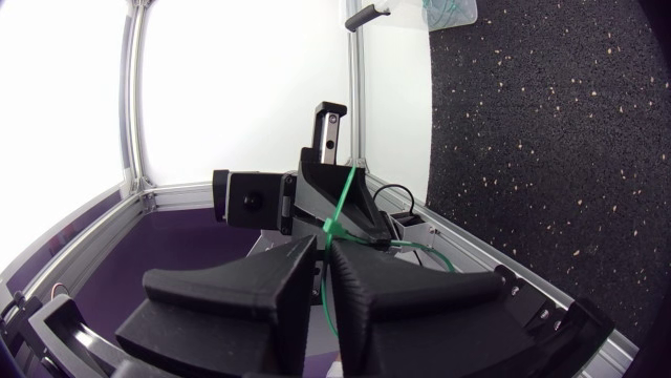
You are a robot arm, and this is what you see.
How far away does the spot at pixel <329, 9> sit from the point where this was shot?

Roughly 67 centimeters

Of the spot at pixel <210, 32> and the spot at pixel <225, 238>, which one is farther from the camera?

The spot at pixel <225, 238>

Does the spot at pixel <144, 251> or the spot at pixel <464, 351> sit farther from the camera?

The spot at pixel <144, 251>

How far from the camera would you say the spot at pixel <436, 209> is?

Roughly 43 centimeters

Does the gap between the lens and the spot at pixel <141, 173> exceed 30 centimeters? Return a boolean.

True

